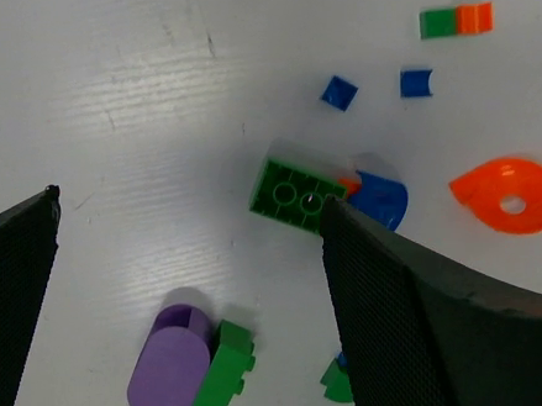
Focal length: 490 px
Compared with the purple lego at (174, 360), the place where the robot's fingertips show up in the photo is higher.
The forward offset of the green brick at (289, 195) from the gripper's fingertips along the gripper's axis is 7.0 centimetres.
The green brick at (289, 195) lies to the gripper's right.
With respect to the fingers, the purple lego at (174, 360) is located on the left.
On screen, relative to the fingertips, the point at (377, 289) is lower.
